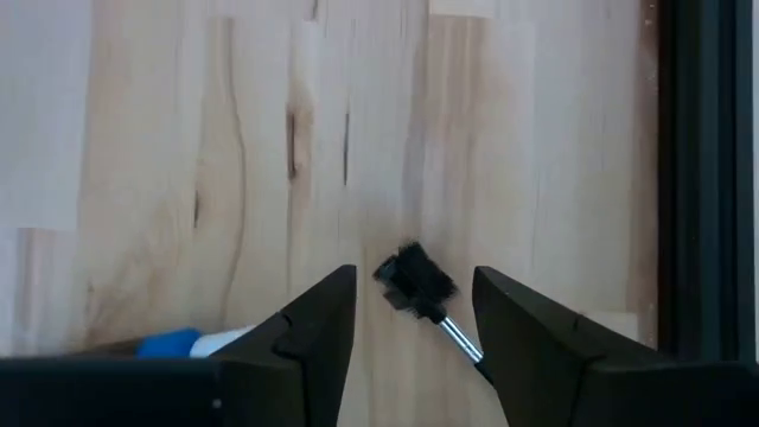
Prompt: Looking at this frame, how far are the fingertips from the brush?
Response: ~3.9 centimetres.

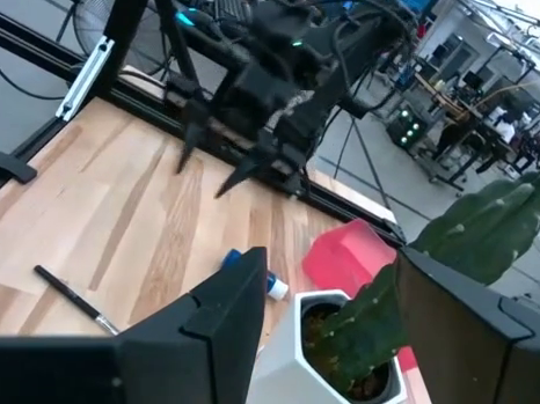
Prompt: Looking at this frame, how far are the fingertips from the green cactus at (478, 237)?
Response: ~21.5 centimetres.

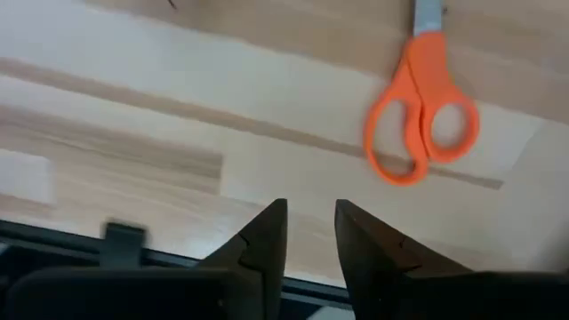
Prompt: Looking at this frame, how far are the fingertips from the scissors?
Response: ~8.4 centimetres.

